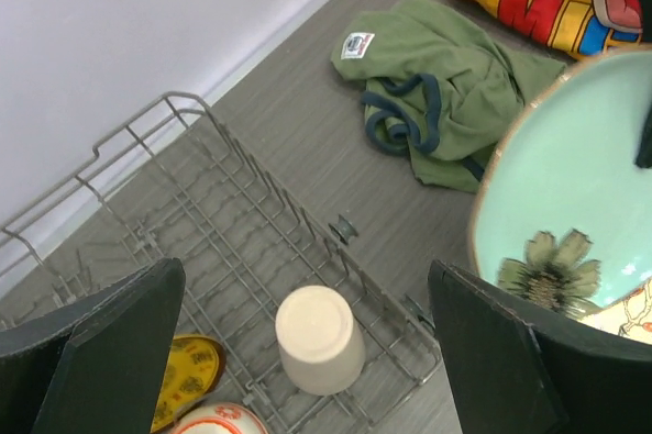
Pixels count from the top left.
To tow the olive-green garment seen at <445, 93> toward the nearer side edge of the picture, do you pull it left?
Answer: No.
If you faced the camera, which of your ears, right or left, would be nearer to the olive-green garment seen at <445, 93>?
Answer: Left.
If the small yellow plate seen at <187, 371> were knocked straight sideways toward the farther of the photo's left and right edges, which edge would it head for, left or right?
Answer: Right.
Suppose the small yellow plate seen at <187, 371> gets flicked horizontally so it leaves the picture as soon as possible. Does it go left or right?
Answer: Left.
